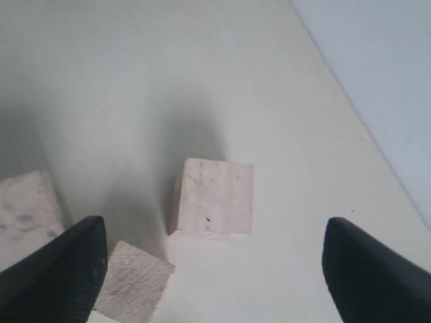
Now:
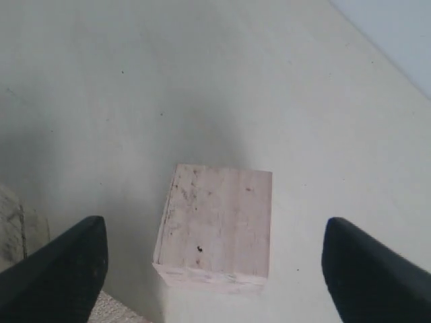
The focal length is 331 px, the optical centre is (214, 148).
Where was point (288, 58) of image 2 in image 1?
[250, 49]
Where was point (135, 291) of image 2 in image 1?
[145, 242]
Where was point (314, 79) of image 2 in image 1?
[269, 72]
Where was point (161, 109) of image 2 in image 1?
[148, 90]
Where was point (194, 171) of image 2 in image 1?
[201, 164]
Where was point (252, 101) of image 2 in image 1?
[222, 89]
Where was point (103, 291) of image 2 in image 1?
[122, 243]
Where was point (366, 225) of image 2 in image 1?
[297, 190]
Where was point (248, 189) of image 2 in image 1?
[237, 177]
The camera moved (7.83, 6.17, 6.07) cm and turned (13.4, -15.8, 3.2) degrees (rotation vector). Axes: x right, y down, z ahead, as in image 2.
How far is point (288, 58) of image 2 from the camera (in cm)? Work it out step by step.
In image 1: (250, 49)
Lens distortion: small
Corrected for the turn = (250, 49) rotated by (-13.4, 15.8, -3.2) degrees = (341, 121)
Disparity in y = 121 - 58 = 63 px
Pixels from centre = 121 - 148 = -27 px
Depth = (focal length * move down - pixels from centre * move ahead) / disparity = (331 * 6.17 - (-27) * 6.07) / 63 = (2042.27 - (-163.89)) / 63 = 2206.16 / 63 = 35.0 cm
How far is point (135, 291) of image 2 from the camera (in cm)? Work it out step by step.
In image 1: (145, 242)
Lens distortion: small
Corrected for the turn = (145, 242) rotated by (-13.4, 15.8, -3.2) degrees = (243, 333)
Disparity in x = 243 - 135 = 108 px
Pixels from centre = 243 - 214 = 29 px
Depth = (focal length * move right - pixels from centre * move ahead) / disparity = (331 * 7.83 - 29 * 6.07) / 108 = (2591.73 - 176.03) / 108 = 2415.7 / 108 = 22.4 cm
